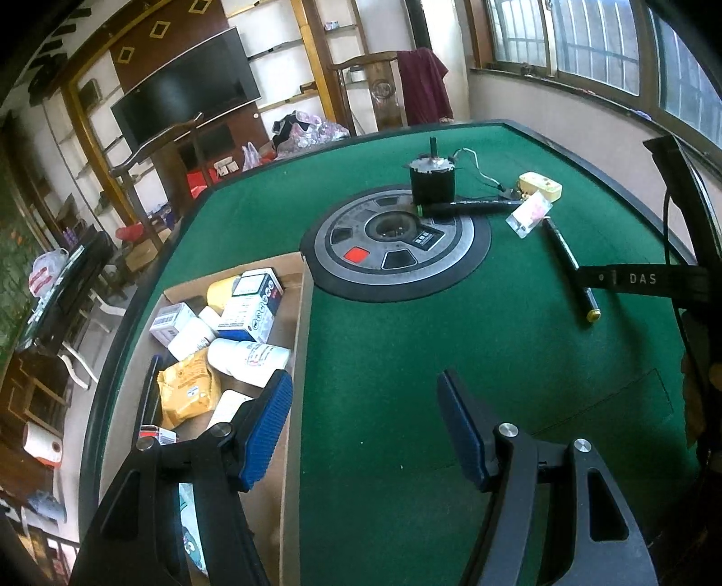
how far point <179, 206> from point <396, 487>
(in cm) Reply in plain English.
Close to 106.2 cm.

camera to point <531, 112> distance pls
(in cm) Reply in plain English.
That's 109.8 cm.

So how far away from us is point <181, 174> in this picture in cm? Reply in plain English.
Around 76.2 cm.

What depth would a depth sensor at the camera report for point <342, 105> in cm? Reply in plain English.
172.1 cm or so.

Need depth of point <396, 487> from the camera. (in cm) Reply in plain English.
15.5 cm or so.

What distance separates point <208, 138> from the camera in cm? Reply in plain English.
Depth: 170.7 cm.

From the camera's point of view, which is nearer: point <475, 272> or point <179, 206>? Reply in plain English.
Going with point <475, 272>.

